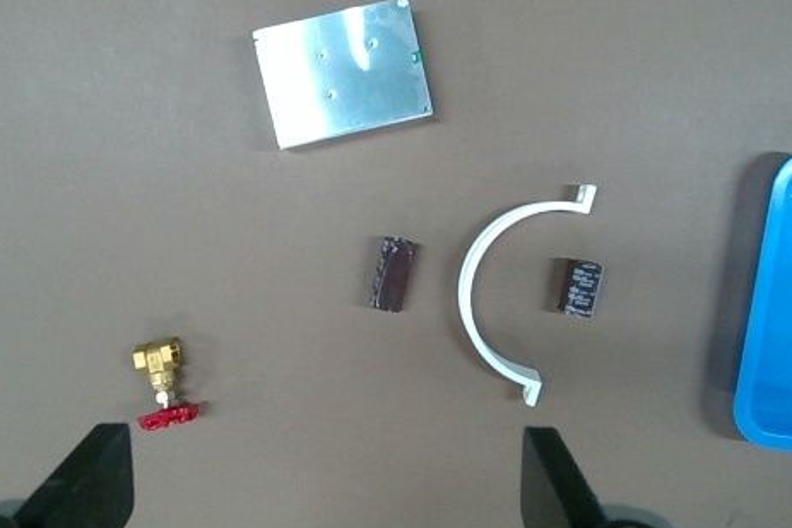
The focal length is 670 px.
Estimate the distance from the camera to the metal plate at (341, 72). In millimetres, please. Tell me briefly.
543 millimetres or so.
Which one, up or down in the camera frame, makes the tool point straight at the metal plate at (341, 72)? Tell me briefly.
Up, in its own frame.
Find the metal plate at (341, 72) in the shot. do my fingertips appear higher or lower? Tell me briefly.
In the shot, the fingertips appear lower than the metal plate at (341, 72).
